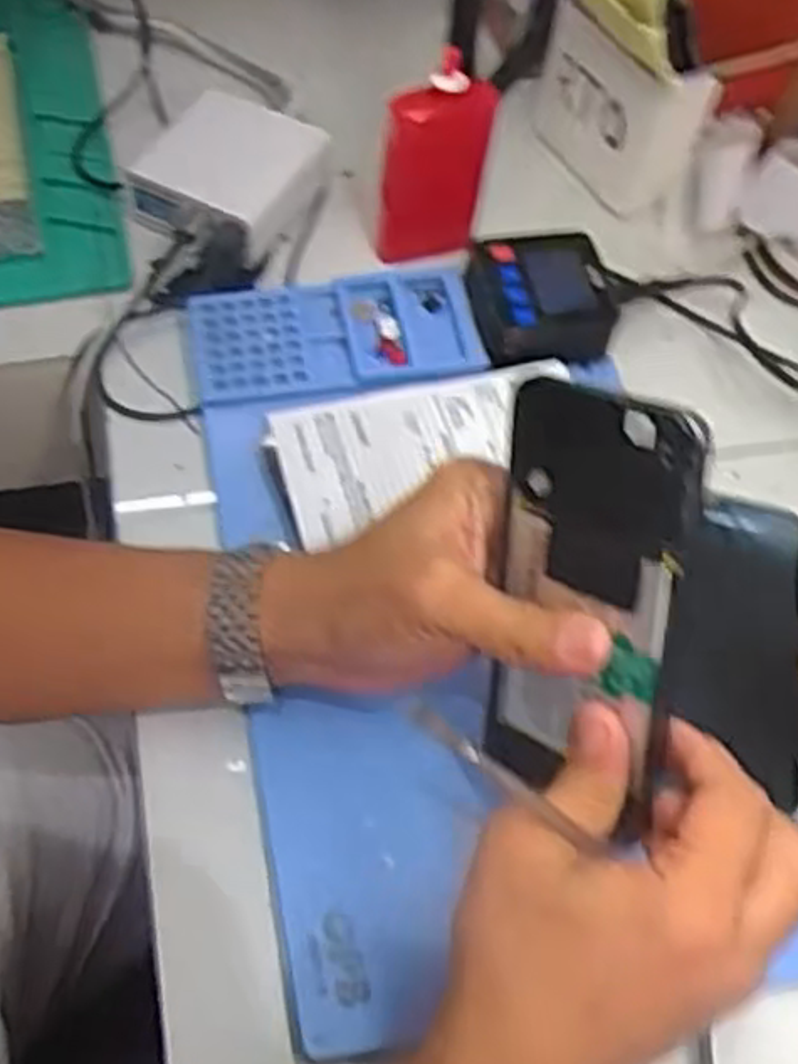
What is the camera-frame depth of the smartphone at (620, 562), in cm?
38.7
